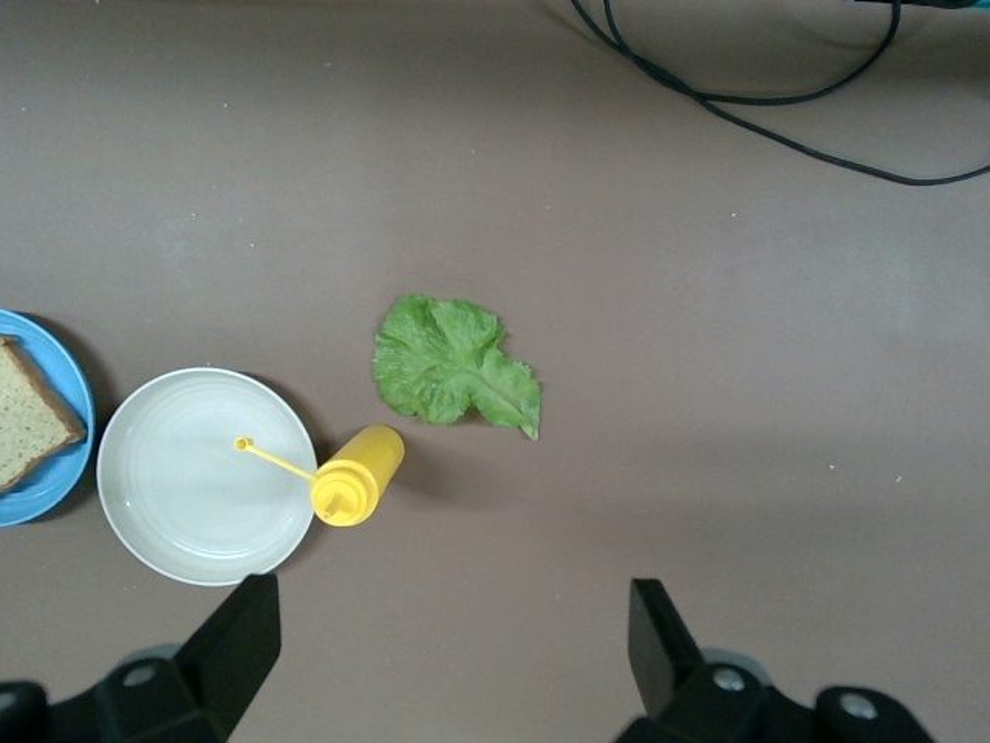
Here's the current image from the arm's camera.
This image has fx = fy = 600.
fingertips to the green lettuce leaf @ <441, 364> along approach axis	38.3 cm
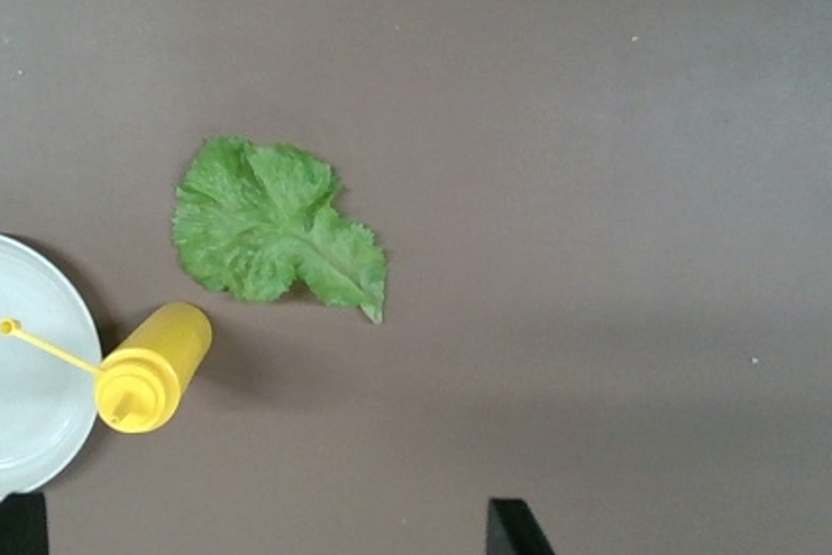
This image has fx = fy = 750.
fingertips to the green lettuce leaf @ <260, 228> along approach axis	37.5 cm
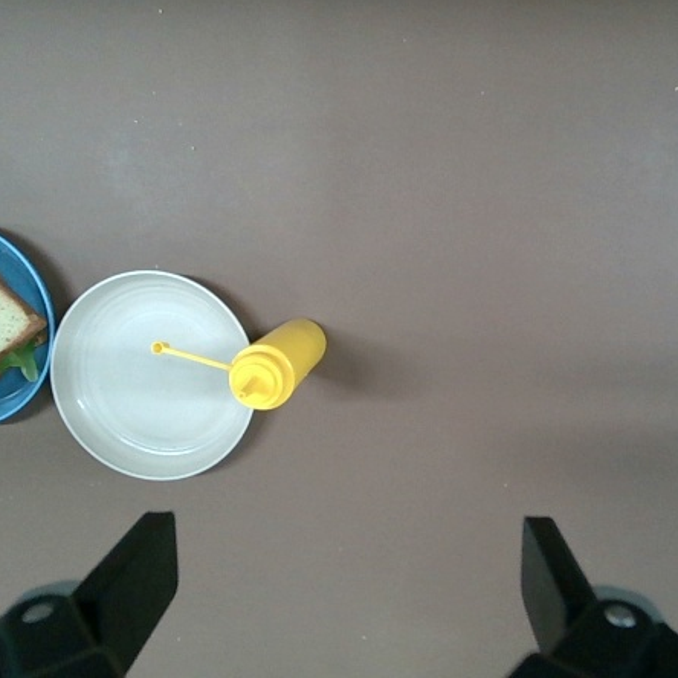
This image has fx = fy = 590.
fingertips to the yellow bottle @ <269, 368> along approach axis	24.3 cm
